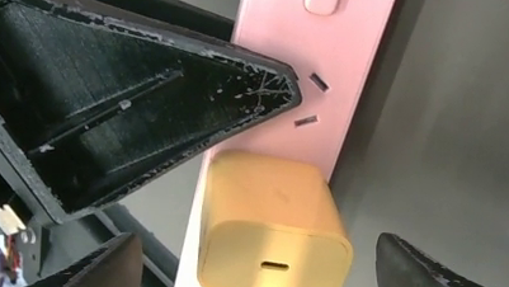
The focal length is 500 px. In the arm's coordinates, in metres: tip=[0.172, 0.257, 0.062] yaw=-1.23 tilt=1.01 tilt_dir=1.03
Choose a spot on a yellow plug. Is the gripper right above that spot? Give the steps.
Yellow plug: at (274, 244)
Going straight down, the gripper lands at: (257, 245)
Gap right in the picture ≈ 0.013 m
Gap up in the picture ≈ 0.004 m
Picture right, in the arm's axes = (cos(yaw), sin(yaw)) = (cos(-1.23), sin(-1.23)) = (0.334, -0.942)
Picture up, in the arm's axes = (-sin(yaw), cos(yaw)) = (0.942, 0.334)
Move = gap right * picture right + gap up * picture up = 0.013 * (0.334, -0.942) + 0.004 * (0.942, 0.334) = (0.008, -0.011) m
Goal = tip + move = (0.172, 0.257) + (0.008, -0.011) = (0.180, 0.246) m
Distance to move = sqrt(0.008^2 + (-0.011)^2) = 0.014 m
Lined up (within 0.02 m)? 0.014 < 0.02, so yes
